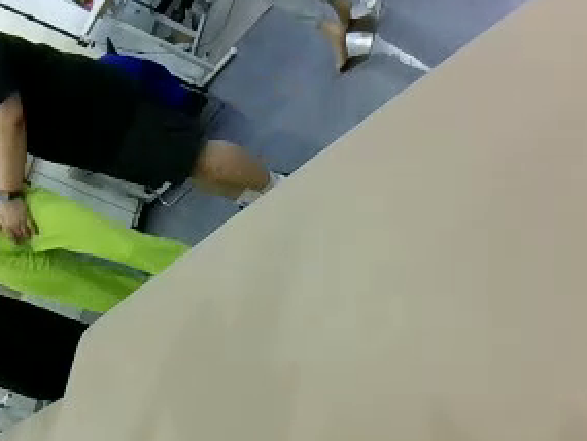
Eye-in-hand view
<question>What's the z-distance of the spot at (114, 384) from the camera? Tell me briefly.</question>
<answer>Roughly 984 millimetres.</answer>
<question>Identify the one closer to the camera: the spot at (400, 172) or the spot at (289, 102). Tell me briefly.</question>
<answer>Looks like the spot at (400, 172).</answer>
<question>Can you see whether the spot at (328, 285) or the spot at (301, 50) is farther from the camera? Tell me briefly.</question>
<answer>The spot at (301, 50) is farther.</answer>
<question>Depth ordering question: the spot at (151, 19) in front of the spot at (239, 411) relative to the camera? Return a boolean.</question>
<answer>False</answer>
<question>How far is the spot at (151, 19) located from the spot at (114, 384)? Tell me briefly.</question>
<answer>3643 millimetres</answer>
